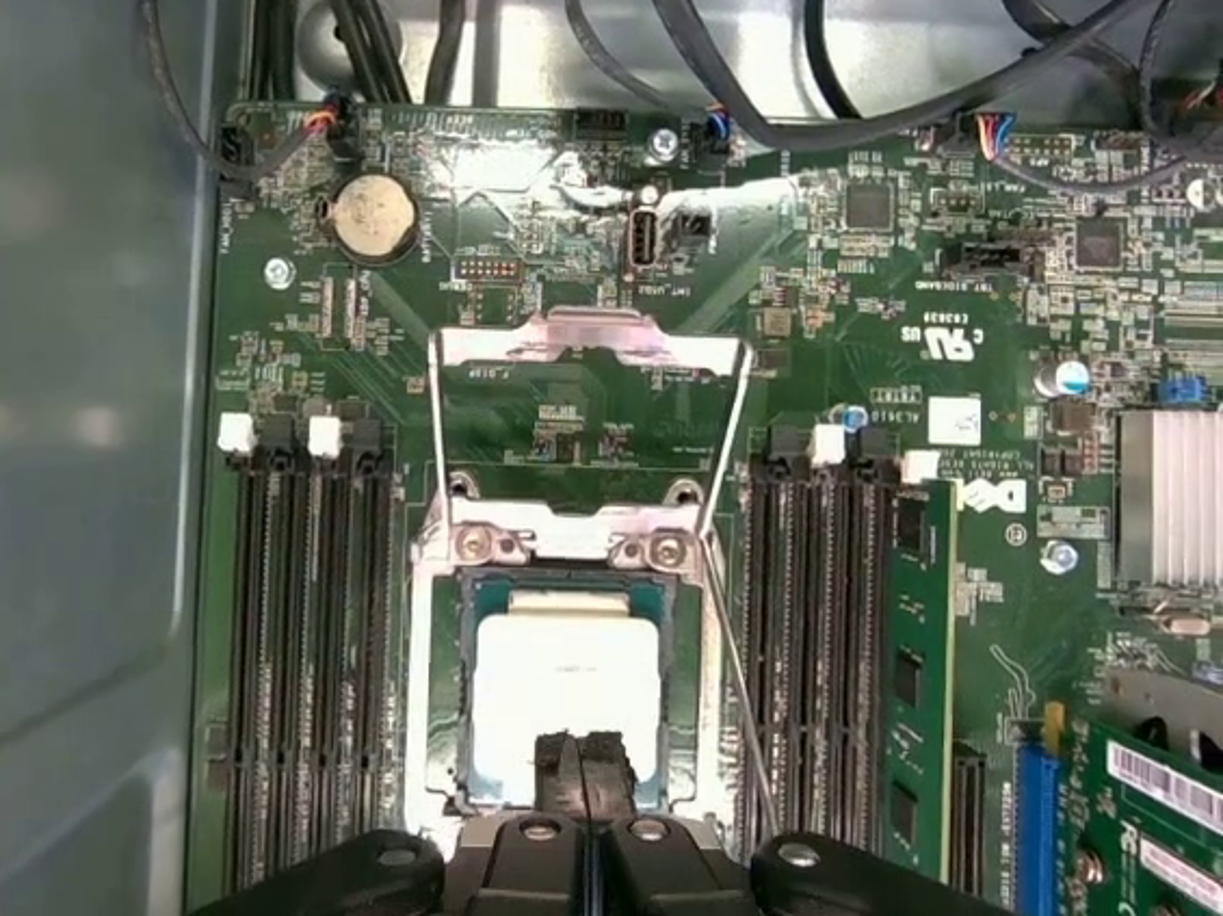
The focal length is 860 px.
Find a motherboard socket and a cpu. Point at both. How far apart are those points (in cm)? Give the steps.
Motherboard socket: at (449, 546), depth ≈ 20.6 cm
Cpu: at (563, 676), depth ≈ 20.0 cm
Gap in the image plane ≈ 4.0 cm
Depth gap = 20.6 - 20.0 = 0.6 cm
Straight-line distance = sqrt(gap in the image plane^2 + depth gap^2) = sqrt(4.0^2 + 0.6^2) = 4.0 cm
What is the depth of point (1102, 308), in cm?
21.2
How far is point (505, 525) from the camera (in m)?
0.20
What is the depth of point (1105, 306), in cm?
21.2
